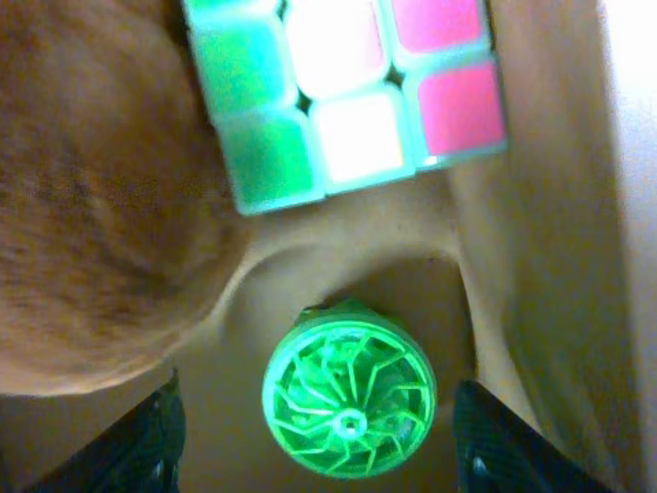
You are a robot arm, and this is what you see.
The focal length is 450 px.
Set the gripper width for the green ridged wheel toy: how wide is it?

approx. 4.9 cm

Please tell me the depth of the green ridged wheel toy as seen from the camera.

approx. 12.6 cm

